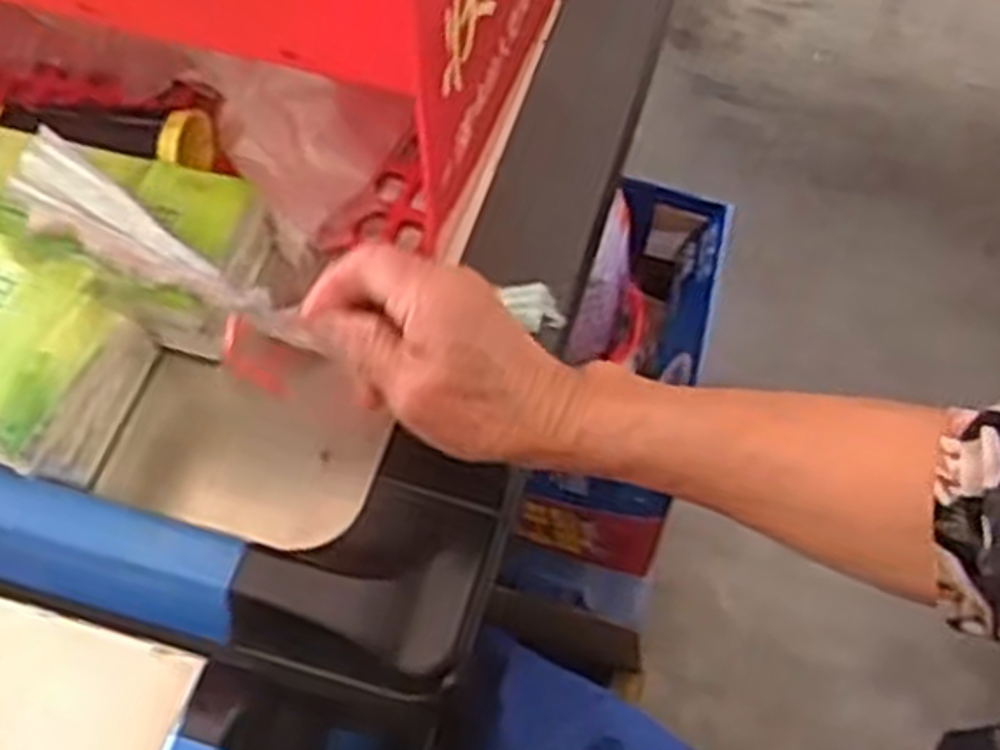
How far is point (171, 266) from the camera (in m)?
0.53
